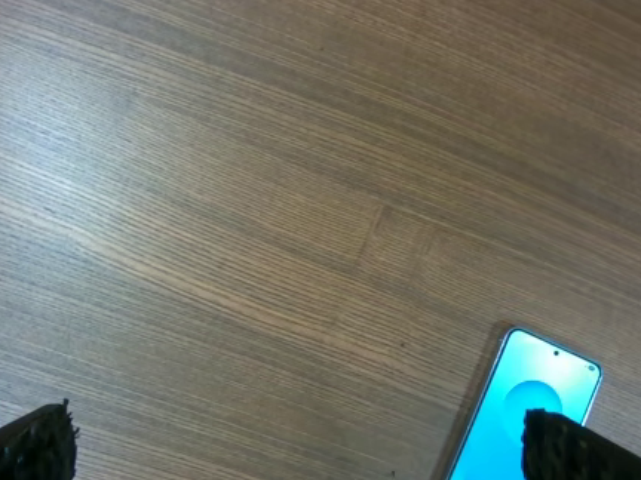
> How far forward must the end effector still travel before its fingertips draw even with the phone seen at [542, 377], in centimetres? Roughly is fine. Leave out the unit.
17
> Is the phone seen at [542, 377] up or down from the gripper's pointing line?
down
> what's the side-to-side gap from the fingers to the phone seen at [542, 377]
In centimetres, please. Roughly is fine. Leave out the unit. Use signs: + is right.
15
